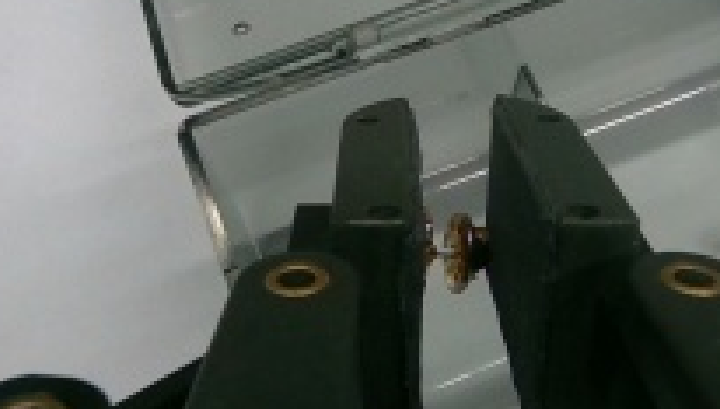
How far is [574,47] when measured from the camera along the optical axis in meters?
0.149

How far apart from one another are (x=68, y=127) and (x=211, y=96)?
65 millimetres

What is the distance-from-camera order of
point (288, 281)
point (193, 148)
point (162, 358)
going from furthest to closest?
point (162, 358), point (193, 148), point (288, 281)

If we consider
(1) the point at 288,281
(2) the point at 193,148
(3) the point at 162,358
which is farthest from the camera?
(3) the point at 162,358

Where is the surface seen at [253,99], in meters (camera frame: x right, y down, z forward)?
(-0.018, -0.017, 0.127)

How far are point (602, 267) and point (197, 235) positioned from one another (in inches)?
4.16

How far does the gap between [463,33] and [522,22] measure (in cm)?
1.2

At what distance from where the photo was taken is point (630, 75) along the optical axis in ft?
0.544

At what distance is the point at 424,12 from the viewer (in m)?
0.130

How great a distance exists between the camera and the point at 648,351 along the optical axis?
6.9cm

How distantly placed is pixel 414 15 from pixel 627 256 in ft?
0.217

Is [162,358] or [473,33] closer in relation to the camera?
[473,33]

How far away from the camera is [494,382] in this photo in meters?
0.148

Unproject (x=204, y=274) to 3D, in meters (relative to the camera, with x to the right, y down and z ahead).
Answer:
(-0.033, 0.015, 0.162)

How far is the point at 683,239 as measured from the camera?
15.6cm

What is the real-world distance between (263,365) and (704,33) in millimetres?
138

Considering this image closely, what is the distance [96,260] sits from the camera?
0.540ft

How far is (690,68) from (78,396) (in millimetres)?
149

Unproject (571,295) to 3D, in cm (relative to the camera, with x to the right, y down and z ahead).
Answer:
(2.2, 1.0, 7.9)

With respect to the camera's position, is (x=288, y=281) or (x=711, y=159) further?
(x=711, y=159)

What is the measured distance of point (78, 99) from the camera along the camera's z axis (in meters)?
0.179

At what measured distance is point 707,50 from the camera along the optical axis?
0.166 metres
